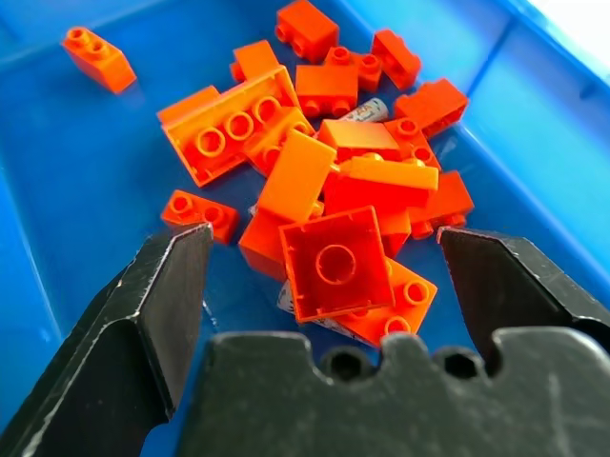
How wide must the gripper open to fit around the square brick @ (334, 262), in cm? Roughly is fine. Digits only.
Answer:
3
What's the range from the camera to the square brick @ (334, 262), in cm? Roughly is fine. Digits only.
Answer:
13
